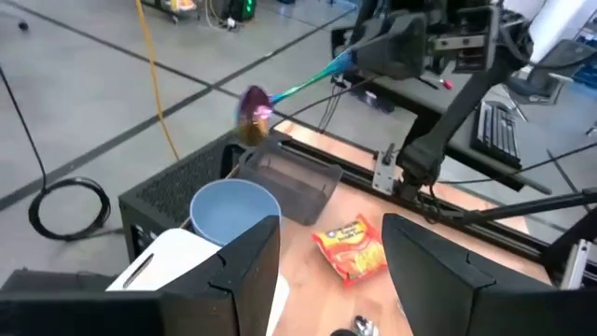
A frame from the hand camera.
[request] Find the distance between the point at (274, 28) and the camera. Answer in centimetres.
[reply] Approx. 470.4cm
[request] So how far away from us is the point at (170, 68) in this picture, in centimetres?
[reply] Approx. 290.2cm
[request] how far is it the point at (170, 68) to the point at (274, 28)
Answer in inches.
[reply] Approx. 92.4in
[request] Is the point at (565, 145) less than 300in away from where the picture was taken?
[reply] Yes
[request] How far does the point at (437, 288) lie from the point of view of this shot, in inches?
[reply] Approx. 2.8in
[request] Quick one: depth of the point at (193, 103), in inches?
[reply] Approx. 99.3in
